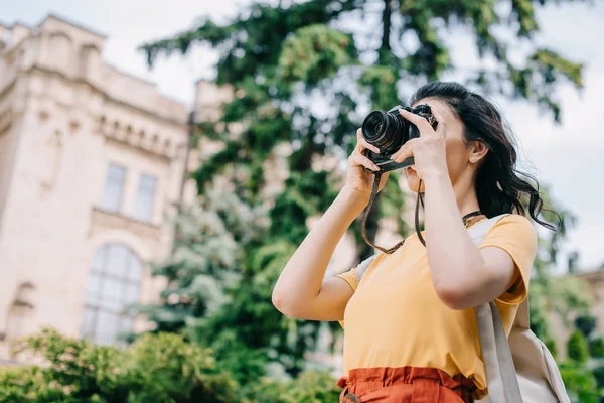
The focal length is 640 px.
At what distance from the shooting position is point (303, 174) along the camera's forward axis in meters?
9.20

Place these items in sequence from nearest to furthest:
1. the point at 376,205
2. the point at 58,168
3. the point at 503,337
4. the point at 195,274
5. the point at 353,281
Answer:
the point at 503,337 → the point at 353,281 → the point at 376,205 → the point at 195,274 → the point at 58,168

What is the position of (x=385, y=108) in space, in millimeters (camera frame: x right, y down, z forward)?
(1060, -1188, 8203)

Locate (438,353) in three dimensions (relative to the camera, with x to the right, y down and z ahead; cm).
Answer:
(30, 34, 143)

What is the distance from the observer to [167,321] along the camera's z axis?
1380 centimetres

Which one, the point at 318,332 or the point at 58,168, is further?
the point at 58,168

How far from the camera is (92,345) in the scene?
214 inches

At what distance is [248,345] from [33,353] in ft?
14.7

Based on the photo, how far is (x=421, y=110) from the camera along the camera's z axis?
1653mm

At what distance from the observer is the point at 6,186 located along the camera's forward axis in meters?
17.7

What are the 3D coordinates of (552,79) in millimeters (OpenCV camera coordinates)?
(3600, -1760, 9250)

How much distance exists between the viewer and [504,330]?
59.4 inches

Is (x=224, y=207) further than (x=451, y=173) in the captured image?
Yes

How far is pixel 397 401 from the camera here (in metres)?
1.40

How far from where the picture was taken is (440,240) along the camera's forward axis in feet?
4.60

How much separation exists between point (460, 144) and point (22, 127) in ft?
60.5

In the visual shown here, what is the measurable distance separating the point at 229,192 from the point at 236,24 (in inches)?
239

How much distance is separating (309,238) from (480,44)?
8.41 meters

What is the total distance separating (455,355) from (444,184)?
1.27ft

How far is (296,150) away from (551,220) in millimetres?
3645

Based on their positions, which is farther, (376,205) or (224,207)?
(224,207)

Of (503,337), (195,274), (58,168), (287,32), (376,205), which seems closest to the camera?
(503,337)

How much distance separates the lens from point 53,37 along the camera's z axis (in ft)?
61.8
